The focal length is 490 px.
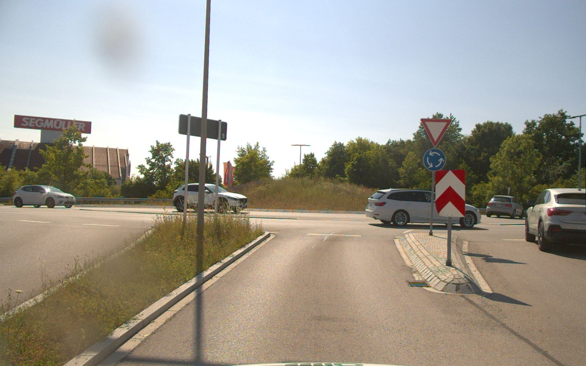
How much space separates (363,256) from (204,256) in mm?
3625

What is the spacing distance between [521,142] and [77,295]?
187ft

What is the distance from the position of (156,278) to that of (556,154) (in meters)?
73.8

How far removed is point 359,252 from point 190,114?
575 centimetres

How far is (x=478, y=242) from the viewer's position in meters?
13.6

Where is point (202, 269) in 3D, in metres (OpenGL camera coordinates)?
(-1.50, -1.35, -7.81)

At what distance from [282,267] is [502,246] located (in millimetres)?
6770

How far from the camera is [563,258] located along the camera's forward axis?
35.5 feet

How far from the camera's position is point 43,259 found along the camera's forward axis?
30.3 feet

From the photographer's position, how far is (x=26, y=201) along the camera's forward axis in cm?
3202

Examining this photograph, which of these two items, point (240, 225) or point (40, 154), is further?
point (40, 154)

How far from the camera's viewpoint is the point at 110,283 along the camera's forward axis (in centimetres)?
607

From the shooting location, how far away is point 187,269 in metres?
7.68

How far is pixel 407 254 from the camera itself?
10.8m

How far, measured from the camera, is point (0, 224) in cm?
1615

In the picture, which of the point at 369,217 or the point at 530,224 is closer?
the point at 530,224

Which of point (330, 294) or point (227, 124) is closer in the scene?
point (330, 294)

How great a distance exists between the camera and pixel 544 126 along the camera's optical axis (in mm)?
70748

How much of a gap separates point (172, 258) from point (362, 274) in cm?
310

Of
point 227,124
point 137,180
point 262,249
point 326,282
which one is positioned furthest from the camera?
point 137,180

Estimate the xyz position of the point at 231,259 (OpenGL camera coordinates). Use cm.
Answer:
(-122, -140, -915)

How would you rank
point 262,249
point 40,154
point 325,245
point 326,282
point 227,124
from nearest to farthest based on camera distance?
point 326,282, point 262,249, point 325,245, point 227,124, point 40,154

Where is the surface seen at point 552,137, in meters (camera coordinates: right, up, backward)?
(36.42, 5.86, -70.41)
